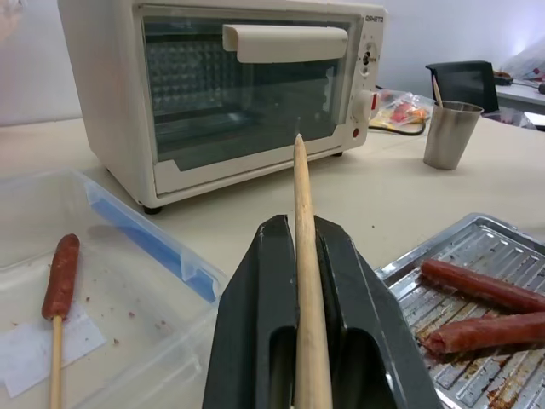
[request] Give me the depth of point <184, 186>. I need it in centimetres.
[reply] About 33.1 centimetres
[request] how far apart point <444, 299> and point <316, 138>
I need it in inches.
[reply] About 9.4 inches
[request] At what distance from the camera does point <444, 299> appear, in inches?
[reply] About 10.0 inches
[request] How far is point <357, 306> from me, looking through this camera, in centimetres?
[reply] About 6.2 centimetres
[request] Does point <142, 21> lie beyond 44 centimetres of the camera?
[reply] No
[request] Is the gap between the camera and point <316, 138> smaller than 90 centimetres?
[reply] Yes
